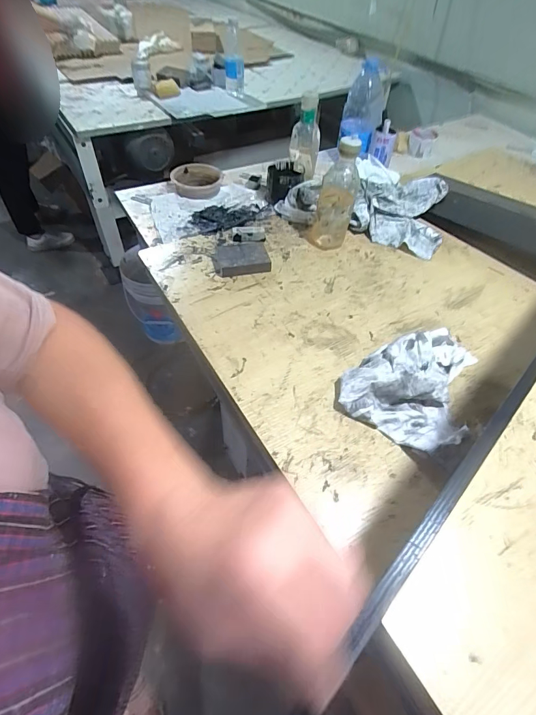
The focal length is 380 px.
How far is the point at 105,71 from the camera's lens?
165.6 centimetres

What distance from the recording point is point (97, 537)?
0.40 metres

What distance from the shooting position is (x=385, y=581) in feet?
0.78

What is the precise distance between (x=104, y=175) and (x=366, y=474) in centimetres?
172.2

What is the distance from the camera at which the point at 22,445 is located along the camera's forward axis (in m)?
0.26

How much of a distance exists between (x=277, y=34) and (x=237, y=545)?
2379 millimetres

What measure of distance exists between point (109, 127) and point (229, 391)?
1.22 m

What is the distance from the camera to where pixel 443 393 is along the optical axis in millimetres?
569

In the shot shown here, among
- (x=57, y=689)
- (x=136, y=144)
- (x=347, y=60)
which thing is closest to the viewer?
(x=57, y=689)

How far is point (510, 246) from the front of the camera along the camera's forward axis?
86.1 centimetres

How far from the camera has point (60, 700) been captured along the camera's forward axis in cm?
21.9

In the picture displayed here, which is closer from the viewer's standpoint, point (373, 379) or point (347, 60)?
point (373, 379)

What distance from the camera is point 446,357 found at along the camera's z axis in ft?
1.97

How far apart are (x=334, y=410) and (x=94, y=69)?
1.96 meters

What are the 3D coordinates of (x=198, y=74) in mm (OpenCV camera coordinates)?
(-289, -1176, 1585)

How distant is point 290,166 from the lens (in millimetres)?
1027

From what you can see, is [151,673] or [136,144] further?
[136,144]

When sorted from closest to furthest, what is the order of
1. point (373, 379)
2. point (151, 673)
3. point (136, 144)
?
point (373, 379) < point (151, 673) < point (136, 144)

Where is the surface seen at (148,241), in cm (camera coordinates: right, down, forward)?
(-27.1, -26.5, 86.7)

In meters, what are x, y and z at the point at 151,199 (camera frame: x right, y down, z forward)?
(-0.294, -0.399, 0.963)

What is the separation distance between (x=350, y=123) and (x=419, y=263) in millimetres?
561

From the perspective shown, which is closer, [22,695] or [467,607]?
[22,695]

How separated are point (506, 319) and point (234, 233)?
572 millimetres
